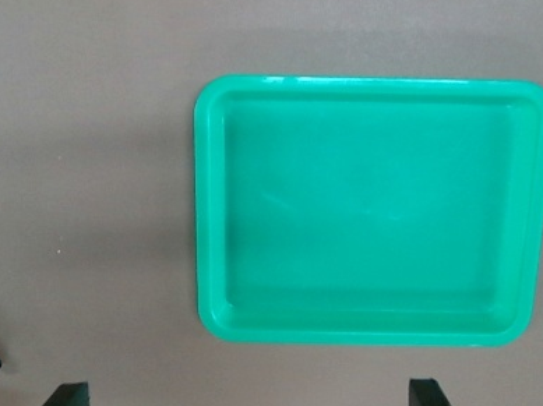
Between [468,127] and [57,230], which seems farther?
[57,230]

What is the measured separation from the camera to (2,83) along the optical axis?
51.9cm

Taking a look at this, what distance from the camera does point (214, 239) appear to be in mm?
529

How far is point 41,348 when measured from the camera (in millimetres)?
585

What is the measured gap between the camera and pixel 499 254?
538mm

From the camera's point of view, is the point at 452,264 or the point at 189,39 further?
the point at 452,264

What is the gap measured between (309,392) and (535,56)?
0.408 meters

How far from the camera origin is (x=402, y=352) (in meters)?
0.568

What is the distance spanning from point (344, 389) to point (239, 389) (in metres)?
0.113

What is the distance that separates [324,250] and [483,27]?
10.24 inches

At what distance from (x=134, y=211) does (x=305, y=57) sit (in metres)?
0.225

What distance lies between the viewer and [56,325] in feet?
1.896

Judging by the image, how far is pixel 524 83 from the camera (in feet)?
1.559

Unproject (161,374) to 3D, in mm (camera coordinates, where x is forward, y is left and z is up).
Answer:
(586, 118, -185)

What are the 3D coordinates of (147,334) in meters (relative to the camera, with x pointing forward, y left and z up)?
(0.576, 0.131, -0.138)

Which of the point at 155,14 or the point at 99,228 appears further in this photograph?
the point at 99,228

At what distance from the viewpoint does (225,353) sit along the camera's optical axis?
1.893 ft

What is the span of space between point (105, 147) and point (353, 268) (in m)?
0.275

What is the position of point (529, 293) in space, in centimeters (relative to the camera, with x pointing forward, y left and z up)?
(52.2, -25.3, -8.9)

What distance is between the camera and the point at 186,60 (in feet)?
1.664

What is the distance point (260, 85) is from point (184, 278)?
21.2 centimetres
